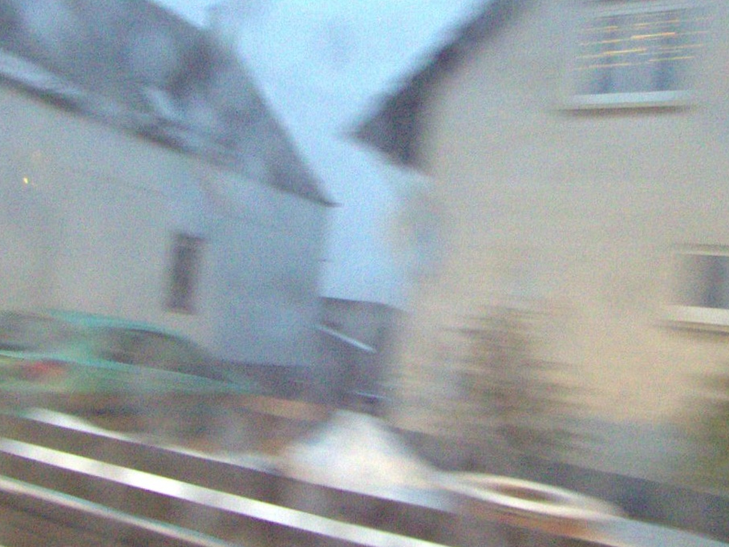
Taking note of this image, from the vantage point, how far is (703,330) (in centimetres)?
857

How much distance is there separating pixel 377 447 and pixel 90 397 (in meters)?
3.23

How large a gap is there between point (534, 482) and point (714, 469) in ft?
8.99

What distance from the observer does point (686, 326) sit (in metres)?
8.63

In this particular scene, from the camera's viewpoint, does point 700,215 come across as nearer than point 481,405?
No

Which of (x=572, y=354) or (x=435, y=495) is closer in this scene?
(x=435, y=495)

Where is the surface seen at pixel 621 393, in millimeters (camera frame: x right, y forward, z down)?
(2864, 8880, 1303)

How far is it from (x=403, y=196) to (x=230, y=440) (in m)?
3.92

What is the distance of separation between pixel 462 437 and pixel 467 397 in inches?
19.6

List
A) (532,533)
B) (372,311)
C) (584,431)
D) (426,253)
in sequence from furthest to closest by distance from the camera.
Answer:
(372,311)
(426,253)
(584,431)
(532,533)

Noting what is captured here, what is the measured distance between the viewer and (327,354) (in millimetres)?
20160

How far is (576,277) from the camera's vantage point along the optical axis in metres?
9.34

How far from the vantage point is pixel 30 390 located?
728cm

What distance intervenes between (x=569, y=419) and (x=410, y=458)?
6.22 ft

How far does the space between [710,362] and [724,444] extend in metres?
2.47

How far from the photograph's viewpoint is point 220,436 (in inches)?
324

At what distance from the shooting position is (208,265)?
15.9 meters

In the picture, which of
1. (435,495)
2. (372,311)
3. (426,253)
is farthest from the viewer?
(372,311)

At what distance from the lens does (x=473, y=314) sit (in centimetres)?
994

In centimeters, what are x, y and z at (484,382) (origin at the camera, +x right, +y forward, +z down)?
(121, 797, 107)

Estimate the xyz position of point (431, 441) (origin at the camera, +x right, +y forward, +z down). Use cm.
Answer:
(70, 818, 169)

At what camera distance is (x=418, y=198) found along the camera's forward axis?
419 inches

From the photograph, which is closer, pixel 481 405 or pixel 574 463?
pixel 481 405
